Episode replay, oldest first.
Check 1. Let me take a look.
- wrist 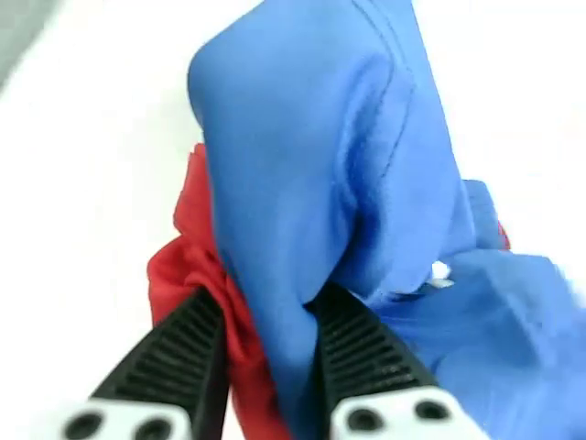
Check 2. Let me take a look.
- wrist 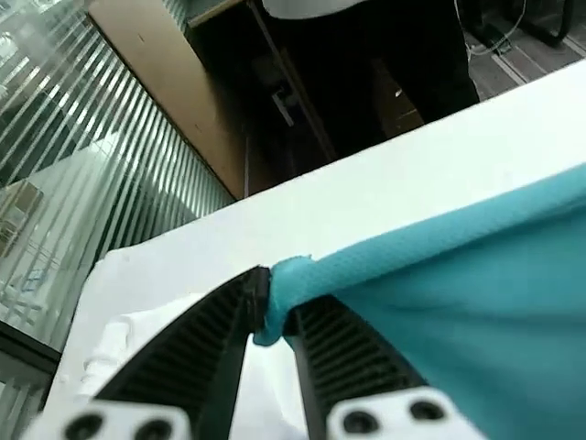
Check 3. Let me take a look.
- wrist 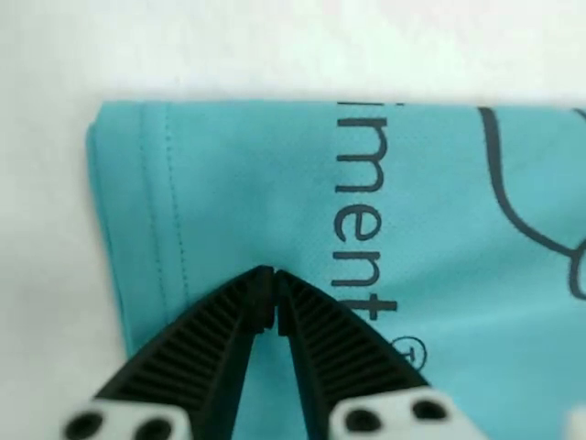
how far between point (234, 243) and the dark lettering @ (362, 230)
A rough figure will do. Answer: 4 centimetres
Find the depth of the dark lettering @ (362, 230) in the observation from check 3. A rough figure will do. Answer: 13 centimetres
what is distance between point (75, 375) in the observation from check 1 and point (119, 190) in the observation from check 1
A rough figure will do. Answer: 11 centimetres
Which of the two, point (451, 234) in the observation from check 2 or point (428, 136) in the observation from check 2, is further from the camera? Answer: Point (428, 136) in the observation from check 2
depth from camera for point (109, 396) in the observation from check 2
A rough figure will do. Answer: 8 centimetres
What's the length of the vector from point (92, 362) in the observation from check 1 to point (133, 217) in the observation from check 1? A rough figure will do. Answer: 8 centimetres
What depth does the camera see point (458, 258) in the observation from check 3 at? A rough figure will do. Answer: 13 centimetres
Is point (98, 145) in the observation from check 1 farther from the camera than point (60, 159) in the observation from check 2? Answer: No
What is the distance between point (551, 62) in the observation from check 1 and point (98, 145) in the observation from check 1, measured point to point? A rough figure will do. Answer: 25 centimetres
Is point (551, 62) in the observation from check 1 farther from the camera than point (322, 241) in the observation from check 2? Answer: No
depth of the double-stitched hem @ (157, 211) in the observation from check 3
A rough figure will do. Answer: 12 centimetres
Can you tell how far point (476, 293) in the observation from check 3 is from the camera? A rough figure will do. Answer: 13 centimetres
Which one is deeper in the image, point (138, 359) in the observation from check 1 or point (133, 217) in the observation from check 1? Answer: Point (133, 217) in the observation from check 1
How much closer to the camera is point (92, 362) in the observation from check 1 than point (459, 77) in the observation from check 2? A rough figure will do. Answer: 86 centimetres
